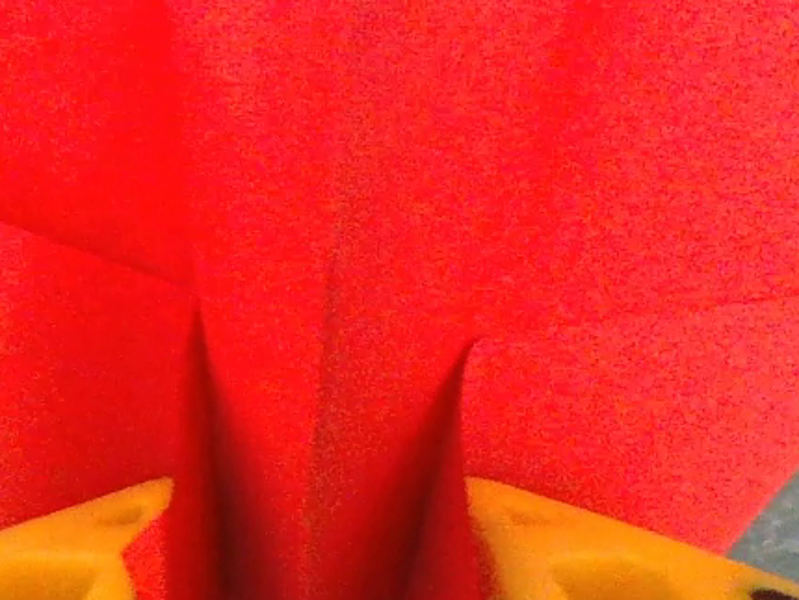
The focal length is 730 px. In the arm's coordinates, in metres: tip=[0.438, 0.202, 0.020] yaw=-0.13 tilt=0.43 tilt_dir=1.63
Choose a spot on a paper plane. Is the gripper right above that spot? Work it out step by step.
Paper plane: pixel (335, 134)
Where the gripper would land: (326, 512)
Gap right in the image ≈ 0.003 m
Gap up in the image ≈ 0.047 m
Image right, in the arm's axes = (cos(yaw), sin(yaw)) = (cos(-0.13), sin(-0.13)) = (0.992, -0.130)
Image up, in the arm's axes = (-sin(yaw), cos(yaw)) = (0.130, 0.992)
Move = gap right × image right + gap up × image up = 0.003 × (0.992, -0.130) + 0.047 × (0.130, 0.992) = (0.009, 0.046) m
Target = tip + move = (0.438, 0.202) + (0.009, 0.046) = (0.447, 0.248) m
Length of the move = √(0.009² + 0.046²) = 0.047 m
Lined up (within 0.02 m)? 0.047 ≥ 0.02, so no
